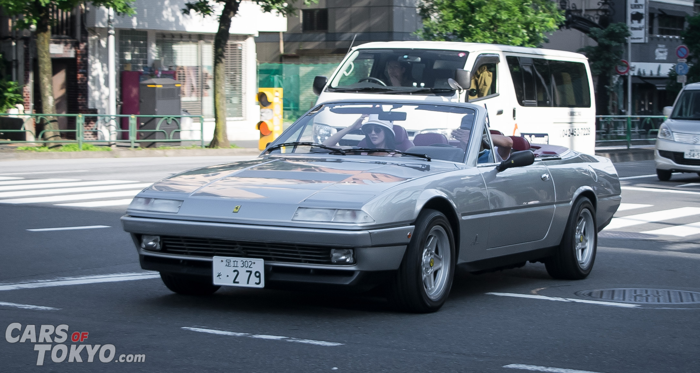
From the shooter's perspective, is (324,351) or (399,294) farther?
(399,294)

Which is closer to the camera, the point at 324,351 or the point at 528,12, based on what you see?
the point at 324,351

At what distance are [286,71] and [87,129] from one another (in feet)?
63.9

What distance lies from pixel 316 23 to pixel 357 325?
144ft

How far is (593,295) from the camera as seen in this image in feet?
23.4

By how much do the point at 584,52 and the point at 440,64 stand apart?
3426 centimetres

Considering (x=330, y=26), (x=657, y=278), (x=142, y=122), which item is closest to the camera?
(x=657, y=278)

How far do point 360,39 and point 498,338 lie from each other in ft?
139

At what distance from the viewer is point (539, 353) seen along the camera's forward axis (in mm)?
5023

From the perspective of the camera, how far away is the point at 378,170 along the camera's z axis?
6.16m

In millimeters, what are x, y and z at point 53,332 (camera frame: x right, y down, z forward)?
(-1598, 789, 5121)

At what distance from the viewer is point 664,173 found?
19.4m

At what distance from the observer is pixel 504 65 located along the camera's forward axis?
47.1 feet

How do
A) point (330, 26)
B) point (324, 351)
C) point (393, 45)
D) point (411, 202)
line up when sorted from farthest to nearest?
point (330, 26) > point (393, 45) > point (411, 202) > point (324, 351)

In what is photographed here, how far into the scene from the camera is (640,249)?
10.0 meters

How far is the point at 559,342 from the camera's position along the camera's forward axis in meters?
5.32

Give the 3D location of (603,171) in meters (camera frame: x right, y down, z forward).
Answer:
(2.26, -0.14, 8.47)

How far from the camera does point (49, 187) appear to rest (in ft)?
50.6

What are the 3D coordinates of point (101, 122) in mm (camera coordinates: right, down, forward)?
(-6534, -1679, 24984)

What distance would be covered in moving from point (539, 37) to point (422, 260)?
2493 cm

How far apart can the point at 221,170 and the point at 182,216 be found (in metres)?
0.83

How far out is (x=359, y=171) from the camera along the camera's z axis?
6.14 meters

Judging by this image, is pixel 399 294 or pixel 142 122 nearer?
pixel 399 294
